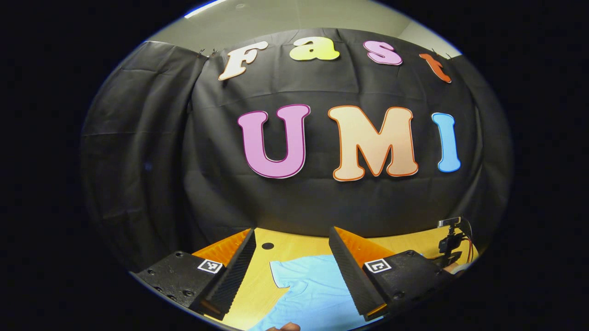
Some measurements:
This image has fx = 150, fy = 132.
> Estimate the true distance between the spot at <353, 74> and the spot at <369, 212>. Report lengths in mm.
about 618 millimetres
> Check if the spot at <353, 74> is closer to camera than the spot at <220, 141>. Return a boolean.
true
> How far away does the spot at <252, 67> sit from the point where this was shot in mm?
about 536 millimetres
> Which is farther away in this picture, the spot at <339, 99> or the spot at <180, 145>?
the spot at <180, 145>
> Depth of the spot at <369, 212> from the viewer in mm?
about 486 millimetres
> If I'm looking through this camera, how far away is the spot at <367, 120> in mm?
about 428 millimetres
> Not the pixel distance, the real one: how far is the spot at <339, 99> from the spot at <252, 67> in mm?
about 462 millimetres
